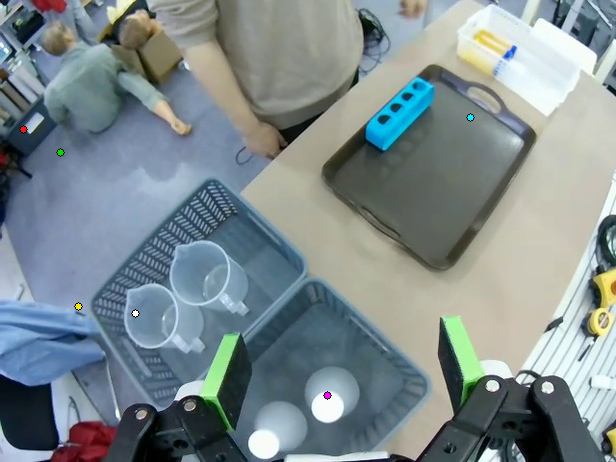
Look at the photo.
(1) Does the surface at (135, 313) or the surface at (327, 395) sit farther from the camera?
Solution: surface at (135, 313)
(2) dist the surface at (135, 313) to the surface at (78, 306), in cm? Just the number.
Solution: 153.2
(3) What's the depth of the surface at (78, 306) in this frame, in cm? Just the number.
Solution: 160.8
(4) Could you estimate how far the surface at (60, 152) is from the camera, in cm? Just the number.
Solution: 201.1
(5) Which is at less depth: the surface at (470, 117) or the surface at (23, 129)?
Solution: surface at (470, 117)
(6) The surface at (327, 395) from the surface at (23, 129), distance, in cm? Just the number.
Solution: 279.7
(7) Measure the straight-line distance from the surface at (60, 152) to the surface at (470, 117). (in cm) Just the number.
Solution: 255.8
